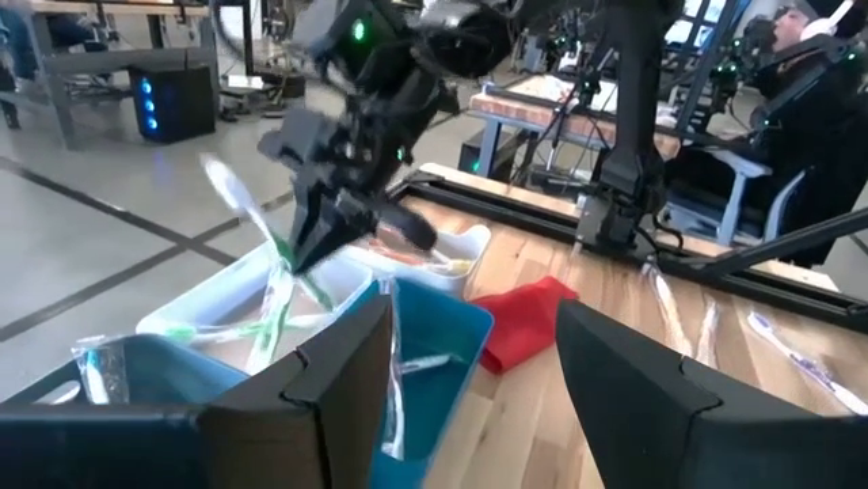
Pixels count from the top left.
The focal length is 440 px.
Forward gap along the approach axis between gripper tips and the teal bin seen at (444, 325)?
0.296 m
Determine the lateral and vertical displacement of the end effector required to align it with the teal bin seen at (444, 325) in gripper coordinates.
left 0.004 m / down 0.170 m
